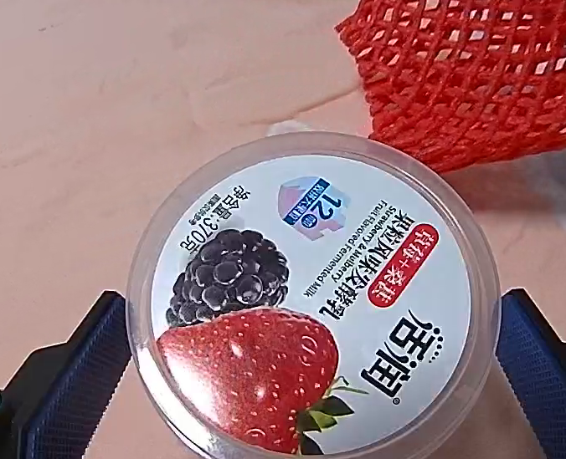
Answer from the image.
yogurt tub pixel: column 311, row 309
